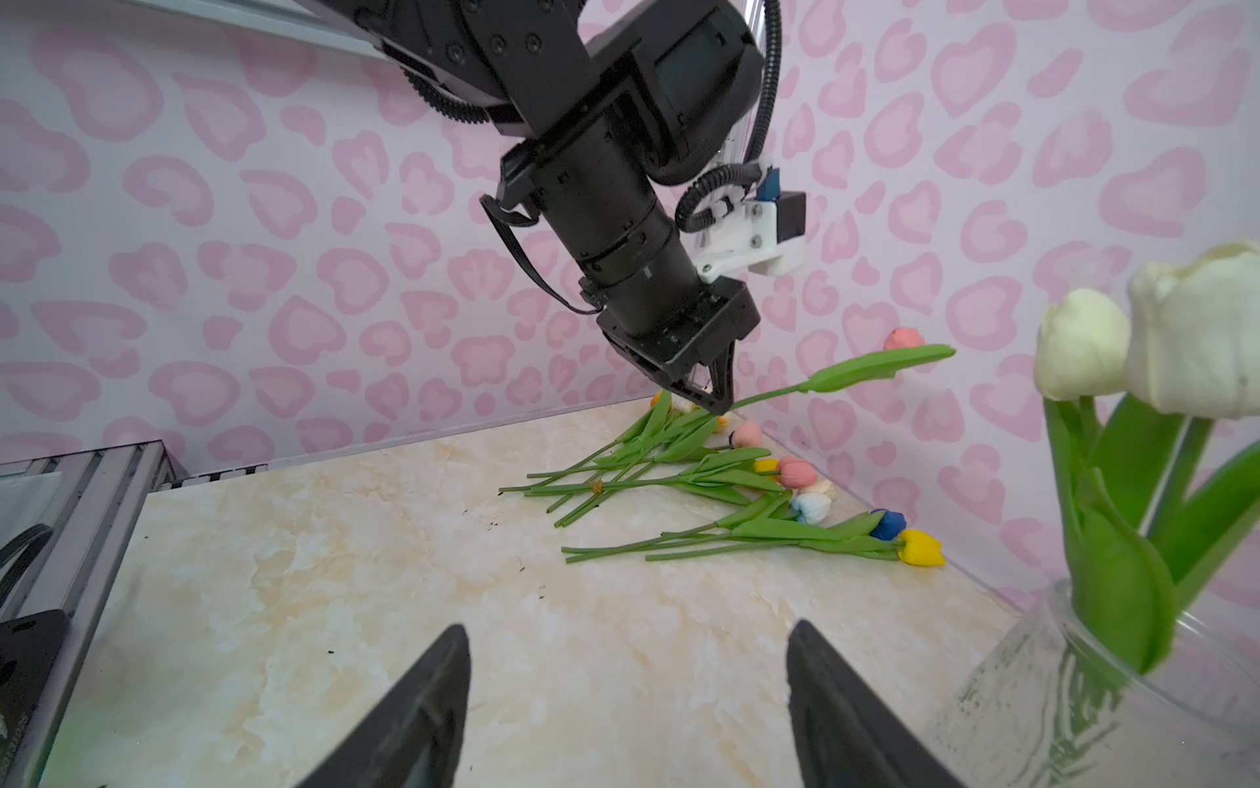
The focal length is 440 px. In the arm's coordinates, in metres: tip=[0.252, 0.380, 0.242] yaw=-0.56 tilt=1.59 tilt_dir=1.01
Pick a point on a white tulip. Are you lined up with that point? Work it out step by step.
White tulip: pixel (1083, 340)
Going straight down, the gripper lands: below the image
Error right in the image ≈ 0.180 m
Error up in the image ≈ 0.101 m
Image right, in the arm's axes = (cos(yaw), sin(yaw)) = (cos(-0.56), sin(-0.56)) = (0.847, -0.531)
Image up, in the arm's axes = (-sin(yaw), cos(yaw)) = (0.531, 0.847)
Move = error right × image right + error up × image up = 0.180 × (0.847, -0.531) + 0.101 × (0.531, 0.847) = (0.206, -0.010) m
Target = tip + move = (0.252, 0.380) + (0.206, -0.010) = (0.458, 0.370) m
Length of the move = √(0.206² + (-0.010)²) = 0.206 m
Lined up (within 0.02 m)? 0.206 ≥ 0.02, so no
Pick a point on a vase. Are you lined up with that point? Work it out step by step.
Vase: pixel (1056, 715)
Going straight down, the gripper lands: below the image
Error right in the image ≈ 0.180 m
Error up in the image ≈ 0.039 m
Image right, in the arm's axes = (cos(yaw), sin(yaw)) = (cos(-0.56), sin(-0.56)) = (0.847, -0.531)
Image up, in the arm's axes = (-sin(yaw), cos(yaw)) = (0.531, 0.847)
Move = error right × image right + error up × image up = 0.180 × (0.847, -0.531) + 0.039 × (0.531, 0.847) = (0.173, -0.063) m
Target = tip + move = (0.252, 0.380) + (0.173, -0.063) = (0.425, 0.317) m
Length of the move = √(0.173² + (-0.063)²) = 0.184 m
Lined up (within 0.02 m)? 0.184 ≥ 0.02, so no
